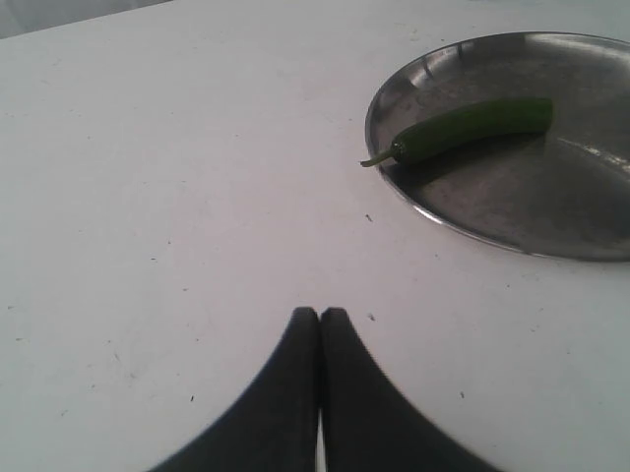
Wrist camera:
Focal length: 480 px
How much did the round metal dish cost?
I can't tell the price of the dish from the photo.
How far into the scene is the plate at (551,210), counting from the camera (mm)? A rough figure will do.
308 millimeters
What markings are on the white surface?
Small scattered dark specks
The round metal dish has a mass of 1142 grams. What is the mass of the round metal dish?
The round metal dish has a mass of 1142 grams.
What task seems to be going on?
The gripper seems to be picking up or placing a green pepper-like item on a round metal dish.
